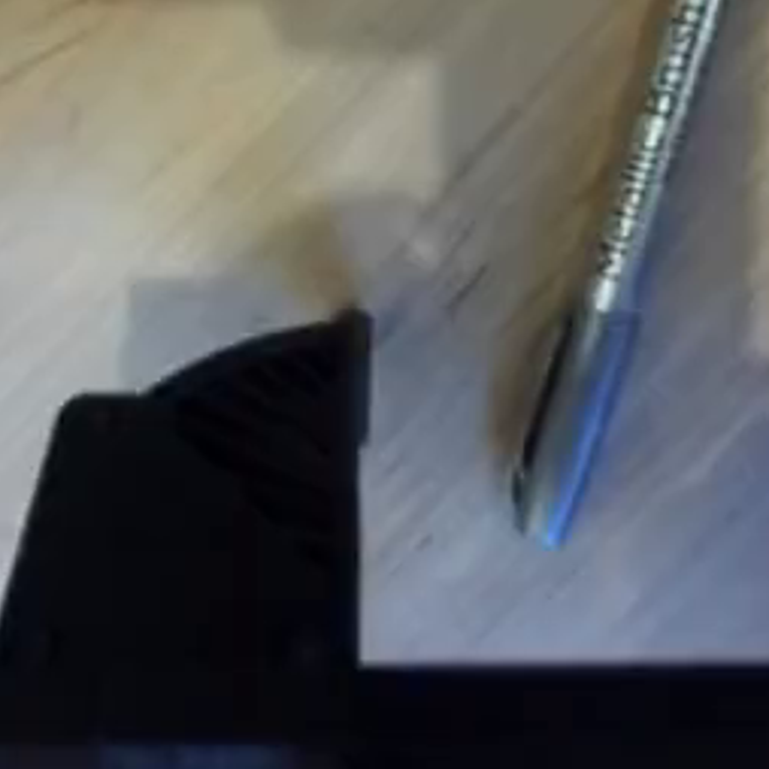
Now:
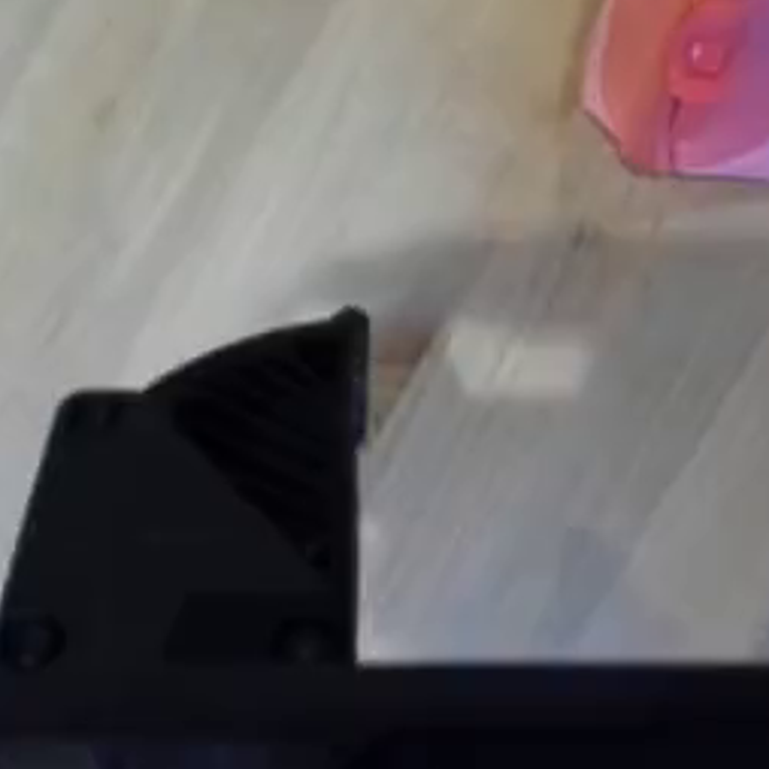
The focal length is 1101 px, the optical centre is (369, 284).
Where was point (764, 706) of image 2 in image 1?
on the gripper
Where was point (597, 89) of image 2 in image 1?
out of view
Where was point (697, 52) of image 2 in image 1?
out of view
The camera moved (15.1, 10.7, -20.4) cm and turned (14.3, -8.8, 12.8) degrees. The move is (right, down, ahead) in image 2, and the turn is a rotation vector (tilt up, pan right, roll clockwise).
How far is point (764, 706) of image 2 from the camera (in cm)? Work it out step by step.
Same point in image 1: it moves with the camera, so can't triangulate
Estimated depth ≈ 10.2 cm
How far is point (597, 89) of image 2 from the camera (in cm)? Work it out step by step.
Same point in image 1: out of view, so can't triangulate
Estimated depth ≈ 35.3 cm
